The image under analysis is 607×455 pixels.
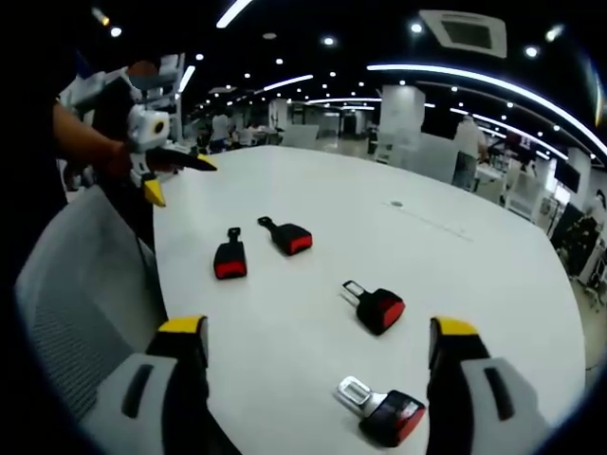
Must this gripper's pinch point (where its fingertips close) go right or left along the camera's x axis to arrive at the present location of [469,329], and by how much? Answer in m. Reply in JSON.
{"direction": "right", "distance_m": 0.063}

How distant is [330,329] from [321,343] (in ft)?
0.073

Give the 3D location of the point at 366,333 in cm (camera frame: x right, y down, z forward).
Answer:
(6.7, 11.7, 20.9)

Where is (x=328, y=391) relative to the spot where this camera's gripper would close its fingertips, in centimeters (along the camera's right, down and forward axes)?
(1.4, 9.0, 2.3)

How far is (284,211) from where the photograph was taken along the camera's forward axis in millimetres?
482

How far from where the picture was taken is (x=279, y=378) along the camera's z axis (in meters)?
0.160

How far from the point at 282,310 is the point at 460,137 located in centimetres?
252.5

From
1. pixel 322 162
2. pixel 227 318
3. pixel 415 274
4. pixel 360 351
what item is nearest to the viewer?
pixel 360 351

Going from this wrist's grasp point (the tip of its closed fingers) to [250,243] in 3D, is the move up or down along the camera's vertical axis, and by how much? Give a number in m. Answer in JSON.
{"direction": "up", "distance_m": 0.044}

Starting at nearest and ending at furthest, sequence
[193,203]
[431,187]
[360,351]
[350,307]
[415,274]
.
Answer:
1. [360,351]
2. [350,307]
3. [415,274]
4. [193,203]
5. [431,187]

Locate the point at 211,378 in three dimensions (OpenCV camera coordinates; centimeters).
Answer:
(-10.0, 14.8, 14.8)

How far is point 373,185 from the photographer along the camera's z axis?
711 mm

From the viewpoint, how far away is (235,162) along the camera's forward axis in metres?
1.056

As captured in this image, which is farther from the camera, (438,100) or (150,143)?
(438,100)

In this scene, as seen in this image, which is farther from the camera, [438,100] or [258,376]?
[438,100]

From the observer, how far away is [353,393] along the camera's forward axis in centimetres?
14.5

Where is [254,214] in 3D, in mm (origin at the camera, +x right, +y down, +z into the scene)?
(-132, -46, 470)

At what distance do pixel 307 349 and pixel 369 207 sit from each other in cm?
42.5

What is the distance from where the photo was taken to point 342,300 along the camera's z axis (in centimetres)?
25.5

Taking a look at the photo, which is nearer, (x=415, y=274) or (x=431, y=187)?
(x=415, y=274)

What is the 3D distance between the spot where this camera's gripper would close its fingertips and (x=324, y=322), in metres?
0.109

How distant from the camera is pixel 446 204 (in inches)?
23.81

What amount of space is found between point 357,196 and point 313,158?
2.161 feet

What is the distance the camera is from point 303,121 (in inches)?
213.33

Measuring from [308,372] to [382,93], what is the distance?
5.610 m

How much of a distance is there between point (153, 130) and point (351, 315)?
413mm

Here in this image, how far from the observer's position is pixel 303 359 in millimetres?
180
